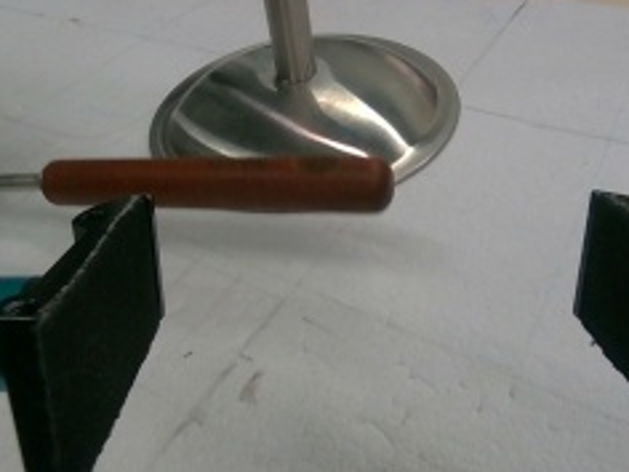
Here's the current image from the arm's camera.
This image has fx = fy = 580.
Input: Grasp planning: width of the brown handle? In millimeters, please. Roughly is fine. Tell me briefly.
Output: 16 mm or so.
